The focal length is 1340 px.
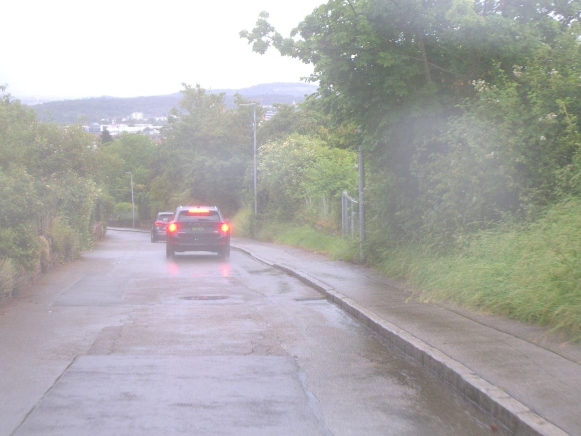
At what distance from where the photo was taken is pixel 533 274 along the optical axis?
15.6 metres

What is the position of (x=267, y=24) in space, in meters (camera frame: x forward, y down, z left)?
(22.78, -3.27, 0.40)

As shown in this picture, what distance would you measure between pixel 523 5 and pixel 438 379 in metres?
14.1

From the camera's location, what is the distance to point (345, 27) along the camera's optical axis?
2278 cm

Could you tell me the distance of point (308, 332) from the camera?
1519 cm

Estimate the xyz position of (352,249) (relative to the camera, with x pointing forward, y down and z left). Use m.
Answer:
(31.75, 0.74, -1.46)

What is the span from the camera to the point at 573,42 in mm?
20407

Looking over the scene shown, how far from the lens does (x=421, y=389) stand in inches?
413

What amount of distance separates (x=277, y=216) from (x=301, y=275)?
104 feet

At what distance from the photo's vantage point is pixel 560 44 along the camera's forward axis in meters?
22.8

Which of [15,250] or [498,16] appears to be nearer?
[15,250]

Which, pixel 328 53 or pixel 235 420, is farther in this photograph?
pixel 328 53

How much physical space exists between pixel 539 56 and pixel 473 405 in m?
12.7

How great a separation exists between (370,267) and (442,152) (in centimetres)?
306

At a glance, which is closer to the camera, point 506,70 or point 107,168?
point 506,70

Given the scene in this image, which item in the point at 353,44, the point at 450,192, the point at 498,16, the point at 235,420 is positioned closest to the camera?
the point at 235,420

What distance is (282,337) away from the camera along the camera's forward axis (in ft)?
48.3

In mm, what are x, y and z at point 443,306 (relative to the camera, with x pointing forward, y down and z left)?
(16529, 1086, -1885)

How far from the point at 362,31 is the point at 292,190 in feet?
105

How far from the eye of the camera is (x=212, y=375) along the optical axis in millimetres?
11394

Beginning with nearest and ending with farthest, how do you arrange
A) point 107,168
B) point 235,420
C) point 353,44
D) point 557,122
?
point 235,420, point 557,122, point 353,44, point 107,168

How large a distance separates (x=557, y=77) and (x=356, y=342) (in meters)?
7.71

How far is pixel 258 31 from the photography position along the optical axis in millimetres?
22949
